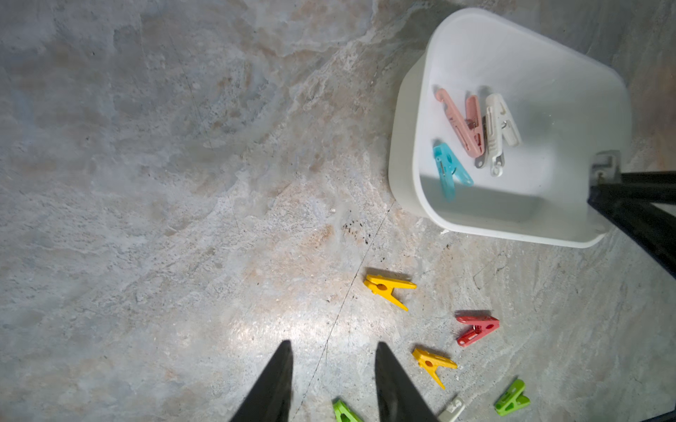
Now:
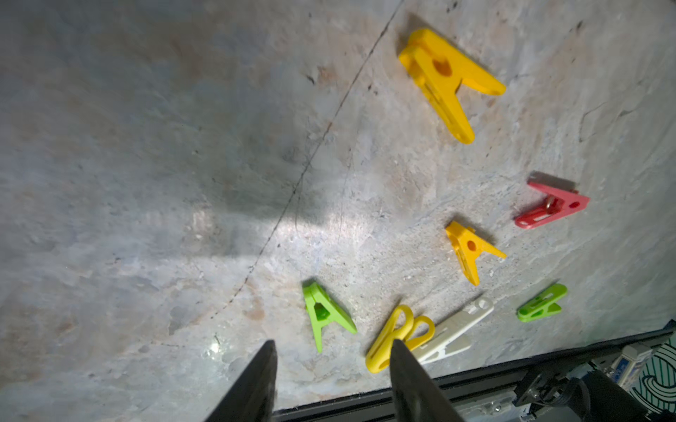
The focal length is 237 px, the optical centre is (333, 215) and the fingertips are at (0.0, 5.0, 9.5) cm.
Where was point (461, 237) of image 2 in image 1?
[420, 359]
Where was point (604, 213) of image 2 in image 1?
[525, 323]
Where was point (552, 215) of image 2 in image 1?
[479, 334]
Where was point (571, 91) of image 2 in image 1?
[459, 269]
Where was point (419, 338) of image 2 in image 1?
out of view
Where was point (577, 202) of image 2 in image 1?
[491, 324]
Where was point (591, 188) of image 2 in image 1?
[504, 310]
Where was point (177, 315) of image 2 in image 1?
out of view
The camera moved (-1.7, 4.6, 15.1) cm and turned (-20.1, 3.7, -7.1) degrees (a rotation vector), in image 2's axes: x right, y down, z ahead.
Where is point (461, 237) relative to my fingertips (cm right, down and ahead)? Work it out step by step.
Match in image 1: (420, 359)
Lens distortion: small
With the camera's turn undone = (420, 359) rotated by (20.1, -3.7, 7.1) degrees = (382, 267)
Shift in x = 382 - 461 = -79 px
Pixels from centre = 382 - 333 = 49 px
Depth = (focal length * move right - pixels from centre * move ahead) / shift = (237 * (-1.7) - 49 * 15.1) / (-79) = (-402.9 - 739.9) / (-79) = -1142.8 / (-79) = 14.5 cm
Right of the camera = (x - centre x) * depth / focal length = (461 - 333) * 14.5 / 237 = 7.8 cm
Down from the camera = (y - centre y) * depth / focal length = (237 - 215) * 14.5 / 237 = 1.3 cm
From the fingertips = (right, down, depth) - fingertips = (7.8, 1.3, 14.5) - (0.0, 5.0, 9.5) = (7.8, -3.7, 5.0) cm
Between the fingers? no
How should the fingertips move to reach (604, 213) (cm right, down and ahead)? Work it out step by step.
Match in image 1: (525, 323)
Lens distortion: small
With the camera's turn undone = (525, 323) rotated by (20.1, -3.7, 7.1) degrees = (476, 249)
Shift in x = 476 - 604 = -128 px
Pixels from centre = 476 - 333 = 143 px
Depth = (focal length * move right - pixels from centre * move ahead) / shift = (237 * (-1.7) - 143 * 15.1) / (-128) = (-402.9 - 2159.3) / (-128) = -2562.2 / (-128) = 20.0 cm
Right of the camera = (x - centre x) * depth / focal length = (604 - 333) * 20.0 / 237 = 22.9 cm
Down from the camera = (y - centre y) * depth / focal length = (213 - 215) * 20.0 / 237 = -0.2 cm
From the fingertips = (right, down, depth) - fingertips = (22.9, -0.2, 20.0) - (0.0, 5.0, 9.5) = (22.9, -5.2, 10.5) cm
Between the fingers? no
